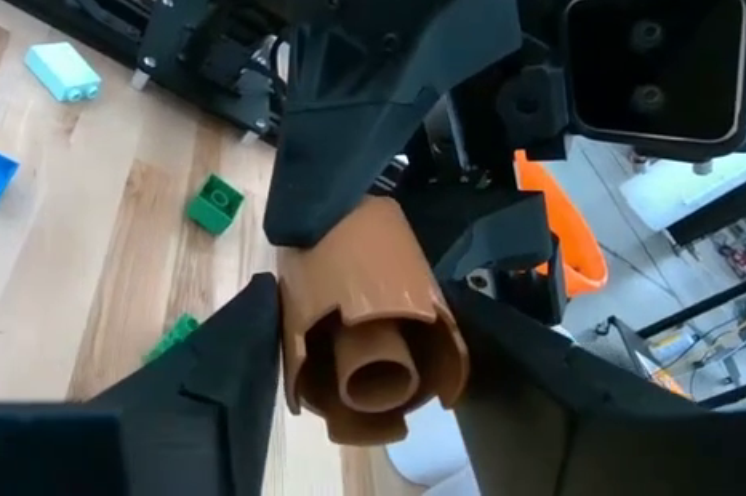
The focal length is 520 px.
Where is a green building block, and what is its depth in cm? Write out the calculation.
Location: (213, 207)
Endpoints: (198, 193), (232, 218)
Apparent span = √((232 − 198)² + (218 − 193)²) = 42 px
Actual span ≈ 3.1 cm
Distance = focal length × actual span / apparent span = 520 × 3.1 / 42 = 38.4 cm
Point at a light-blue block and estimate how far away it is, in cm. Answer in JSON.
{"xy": [53, 61], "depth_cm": 36.1}
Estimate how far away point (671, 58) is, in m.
0.138
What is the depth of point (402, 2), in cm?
13.0
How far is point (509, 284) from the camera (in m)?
0.196
